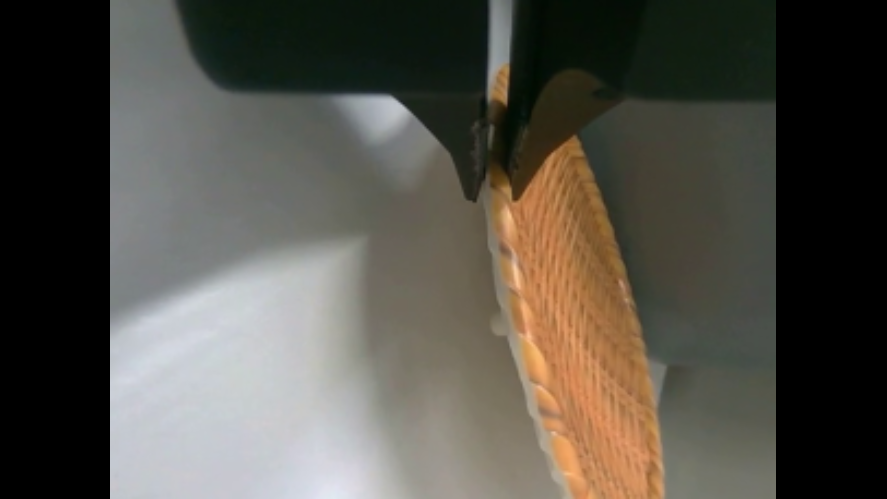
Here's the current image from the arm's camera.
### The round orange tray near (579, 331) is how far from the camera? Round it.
About 20cm.

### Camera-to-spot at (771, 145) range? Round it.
About 22cm.

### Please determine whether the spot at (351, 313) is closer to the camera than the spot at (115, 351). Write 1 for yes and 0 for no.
0

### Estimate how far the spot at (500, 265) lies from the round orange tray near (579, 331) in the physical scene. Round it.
About 10cm.

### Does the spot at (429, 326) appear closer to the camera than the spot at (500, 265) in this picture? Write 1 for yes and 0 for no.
0

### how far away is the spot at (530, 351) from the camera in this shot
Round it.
About 12cm.

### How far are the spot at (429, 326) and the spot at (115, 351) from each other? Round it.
About 8cm.

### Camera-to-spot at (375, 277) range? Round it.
About 13cm.

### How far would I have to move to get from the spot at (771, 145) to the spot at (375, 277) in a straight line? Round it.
About 19cm.

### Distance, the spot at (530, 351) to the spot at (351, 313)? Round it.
About 4cm.

